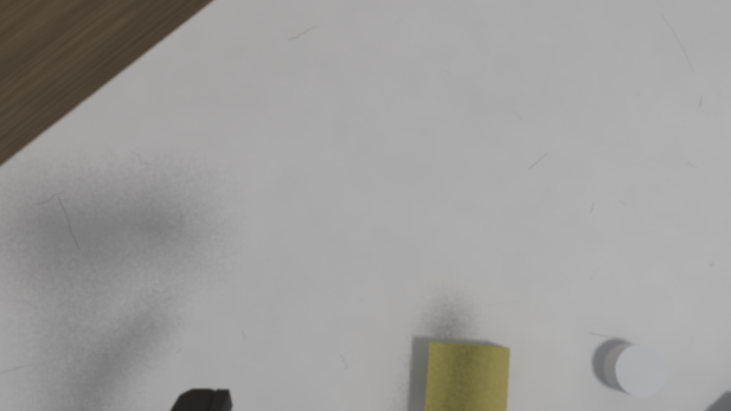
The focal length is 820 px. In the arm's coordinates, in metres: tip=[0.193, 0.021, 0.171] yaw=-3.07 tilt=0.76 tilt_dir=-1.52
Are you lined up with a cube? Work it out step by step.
Cube: at (467, 386)
Where the gripper would land if lowered straight down: (480, 360)
Gap right in the picture ≈ -0.006 m
Gap up in the picture ≈ -0.012 m
Picture right, in the arm's axes = (cos(yaw), sin(yaw)) = (cos(-3.07), sin(-3.07)) = (-0.997, -0.072)
Picture up, in the arm's axes = (-sin(yaw), cos(yaw)) = (0.072, -0.997)
Move = gap right × picture right + gap up × picture up = -0.006 × (-0.997, -0.072) + (-0.012) × (0.072, -0.997) = (0.005, 0.012) m
New position = tip + move = (0.193, 0.021) + (0.005, 0.012) = (0.198, 0.033) m
Distance to move = √(0.005² + 0.012²) = 0.013 m
Lined up (within 0.02 m)? 0.013 < 0.02, so yes
